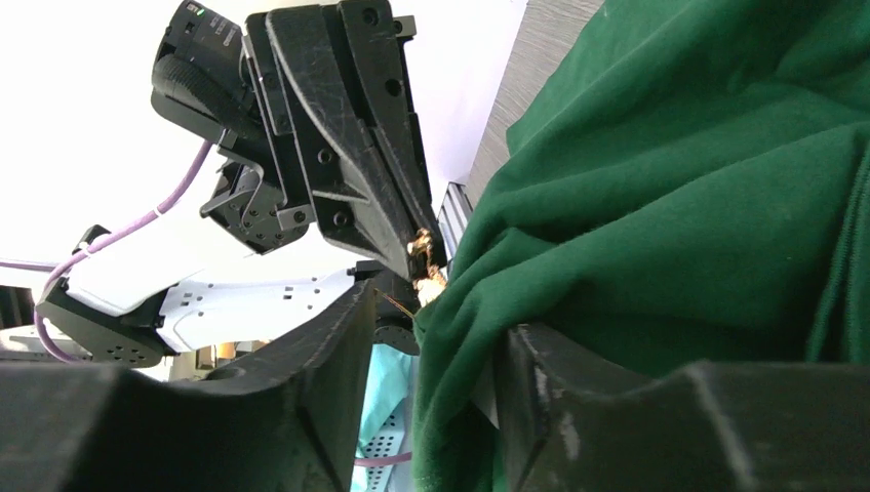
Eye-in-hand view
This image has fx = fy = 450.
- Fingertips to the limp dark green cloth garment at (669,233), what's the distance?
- 0.075 metres
